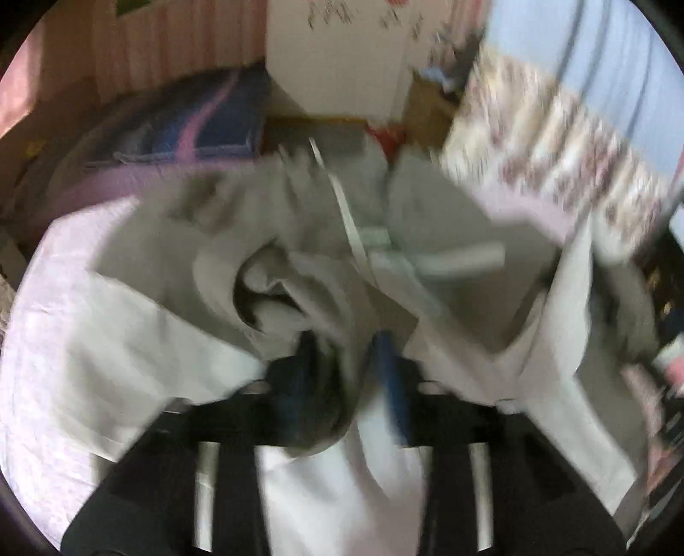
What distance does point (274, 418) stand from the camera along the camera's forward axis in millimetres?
74

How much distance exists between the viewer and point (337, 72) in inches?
74.35

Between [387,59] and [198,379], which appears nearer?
[198,379]

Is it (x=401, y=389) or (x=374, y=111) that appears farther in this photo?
(x=374, y=111)

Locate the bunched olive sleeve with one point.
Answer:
(274, 295)

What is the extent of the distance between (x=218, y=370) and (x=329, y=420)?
0.115 metres

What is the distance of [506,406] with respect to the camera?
0.212 ft

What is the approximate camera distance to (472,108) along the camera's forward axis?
0.394 meters

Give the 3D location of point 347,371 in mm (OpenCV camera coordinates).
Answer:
(2, 43, 112)

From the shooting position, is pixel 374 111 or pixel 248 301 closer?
pixel 248 301

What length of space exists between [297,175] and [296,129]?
222.5 cm

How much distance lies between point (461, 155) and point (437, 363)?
1.510ft

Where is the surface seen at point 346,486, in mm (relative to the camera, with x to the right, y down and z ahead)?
(2, 144, 137)

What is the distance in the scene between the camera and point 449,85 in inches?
45.58

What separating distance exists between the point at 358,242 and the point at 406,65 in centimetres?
259.0

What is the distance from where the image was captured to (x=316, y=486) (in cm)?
13.5

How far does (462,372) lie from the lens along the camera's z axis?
19.2 cm

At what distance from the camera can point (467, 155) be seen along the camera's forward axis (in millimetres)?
462
